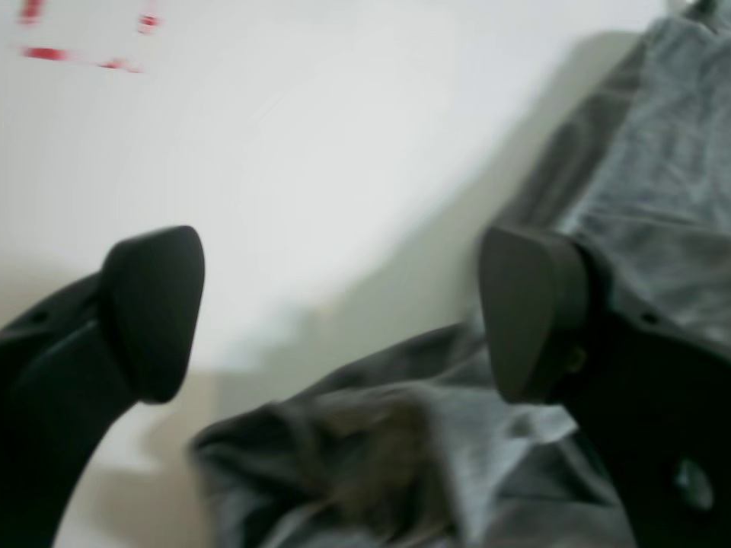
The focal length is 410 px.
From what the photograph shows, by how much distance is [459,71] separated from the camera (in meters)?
0.28

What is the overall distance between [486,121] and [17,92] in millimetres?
297

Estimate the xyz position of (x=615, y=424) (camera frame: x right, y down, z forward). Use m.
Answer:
(0.042, 0.025, 0.070)

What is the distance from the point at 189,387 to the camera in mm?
217

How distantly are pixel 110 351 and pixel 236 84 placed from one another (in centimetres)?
23.9

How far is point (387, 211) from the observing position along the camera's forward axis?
0.25 metres

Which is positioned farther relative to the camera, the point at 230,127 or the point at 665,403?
the point at 230,127

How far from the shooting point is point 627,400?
0.223 feet

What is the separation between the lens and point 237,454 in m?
0.19

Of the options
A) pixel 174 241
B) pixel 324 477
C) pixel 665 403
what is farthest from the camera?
pixel 324 477

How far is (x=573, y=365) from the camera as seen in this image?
0.07m

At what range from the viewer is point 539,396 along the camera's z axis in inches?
3.12

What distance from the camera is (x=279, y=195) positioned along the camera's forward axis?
0.25 m

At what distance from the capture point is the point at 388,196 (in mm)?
254

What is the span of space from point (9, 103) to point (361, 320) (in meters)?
0.25

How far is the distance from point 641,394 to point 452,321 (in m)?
0.17

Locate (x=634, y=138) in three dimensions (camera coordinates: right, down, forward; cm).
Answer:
(17.5, -8.8, 27.4)

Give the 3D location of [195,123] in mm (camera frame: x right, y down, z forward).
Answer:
(-107, -94, 256)

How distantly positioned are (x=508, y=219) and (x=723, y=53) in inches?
8.64

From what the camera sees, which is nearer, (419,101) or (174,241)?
(174,241)

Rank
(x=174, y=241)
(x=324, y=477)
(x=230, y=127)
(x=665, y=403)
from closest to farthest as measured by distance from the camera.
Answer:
(x=665, y=403) → (x=174, y=241) → (x=324, y=477) → (x=230, y=127)

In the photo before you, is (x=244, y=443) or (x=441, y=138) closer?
(x=244, y=443)

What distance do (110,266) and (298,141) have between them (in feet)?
0.66
